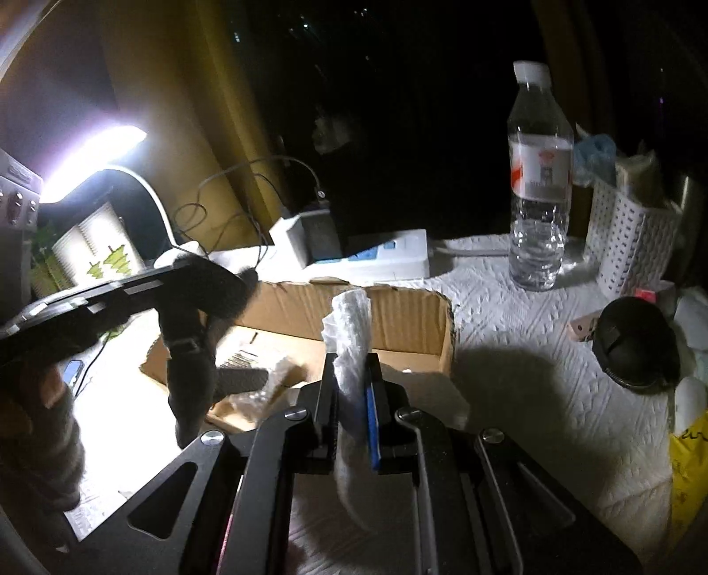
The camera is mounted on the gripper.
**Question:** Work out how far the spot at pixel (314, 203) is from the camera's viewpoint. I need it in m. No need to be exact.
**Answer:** 0.31 meters.

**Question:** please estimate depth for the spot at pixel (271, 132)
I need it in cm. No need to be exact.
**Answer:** 46 centimeters.

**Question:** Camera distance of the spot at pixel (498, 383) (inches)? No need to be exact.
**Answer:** 7 inches.

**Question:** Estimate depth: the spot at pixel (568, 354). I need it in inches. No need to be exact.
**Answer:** 7 inches.

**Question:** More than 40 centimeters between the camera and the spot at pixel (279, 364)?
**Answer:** No.

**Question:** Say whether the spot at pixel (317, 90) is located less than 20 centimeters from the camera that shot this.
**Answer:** No.

